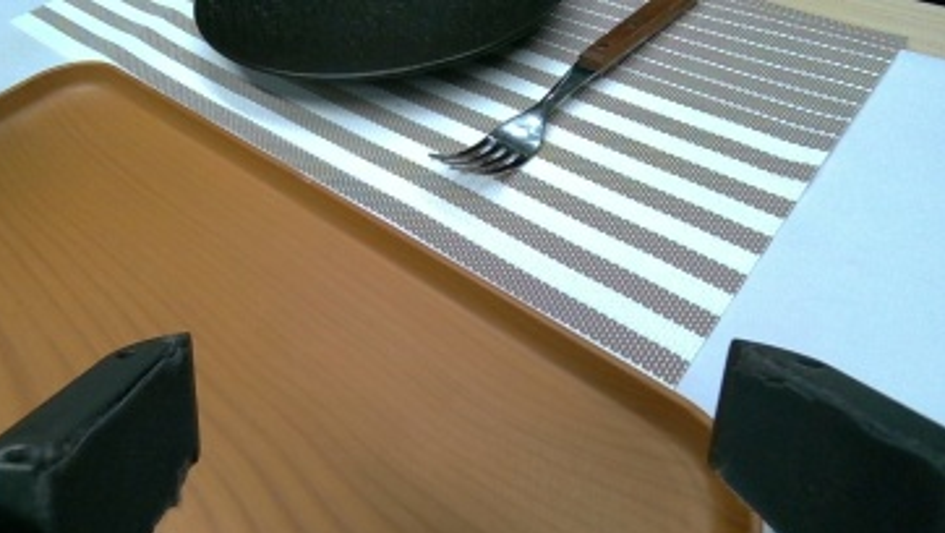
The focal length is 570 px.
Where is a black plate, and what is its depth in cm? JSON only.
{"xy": [293, 37], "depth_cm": 30.6}
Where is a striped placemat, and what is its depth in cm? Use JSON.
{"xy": [622, 233], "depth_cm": 21.8}
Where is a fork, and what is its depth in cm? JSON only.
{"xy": [510, 145], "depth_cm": 25.1}
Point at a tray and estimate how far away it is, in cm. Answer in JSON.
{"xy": [452, 476], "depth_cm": 16.6}
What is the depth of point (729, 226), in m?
0.216
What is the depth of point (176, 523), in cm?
16.6
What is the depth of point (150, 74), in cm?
31.7
